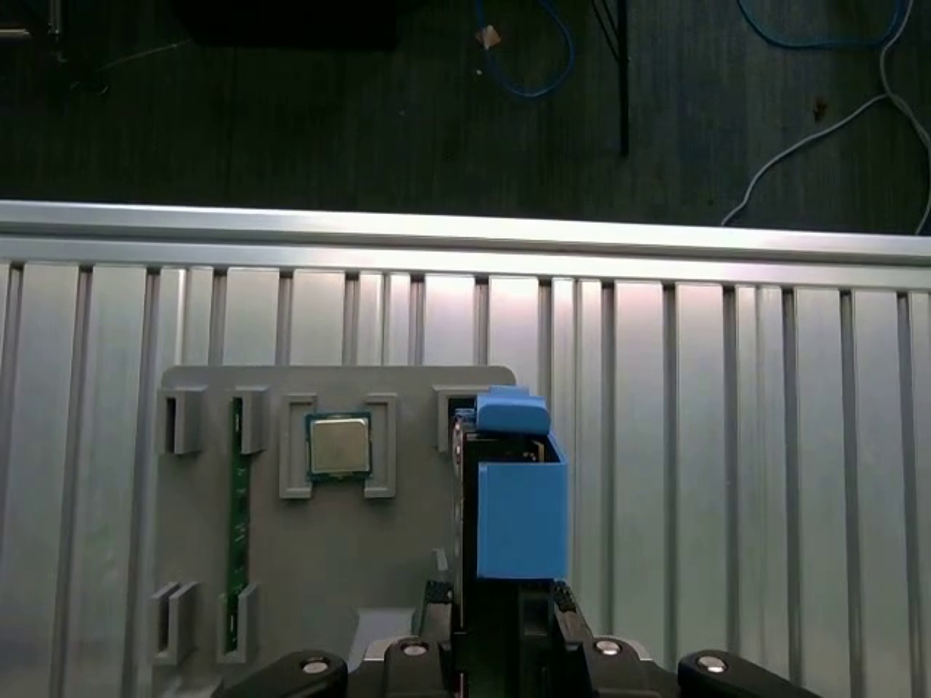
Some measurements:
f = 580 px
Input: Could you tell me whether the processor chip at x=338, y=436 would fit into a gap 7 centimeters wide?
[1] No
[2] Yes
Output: 2
